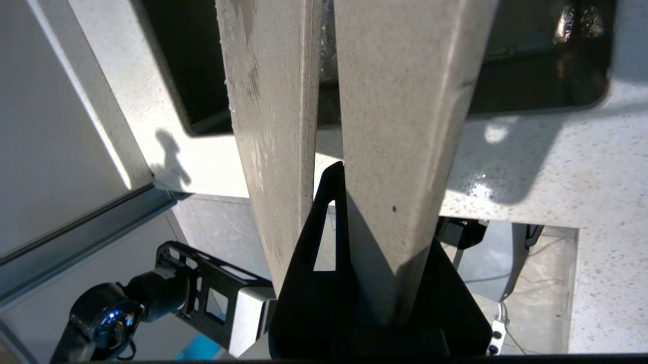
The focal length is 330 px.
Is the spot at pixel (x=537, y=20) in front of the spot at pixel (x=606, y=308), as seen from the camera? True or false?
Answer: False
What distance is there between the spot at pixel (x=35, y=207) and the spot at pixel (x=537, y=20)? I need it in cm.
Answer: 75.3 cm
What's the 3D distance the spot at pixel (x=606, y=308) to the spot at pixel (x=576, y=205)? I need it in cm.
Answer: 10.8 cm
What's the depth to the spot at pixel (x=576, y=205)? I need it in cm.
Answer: 26.1 cm
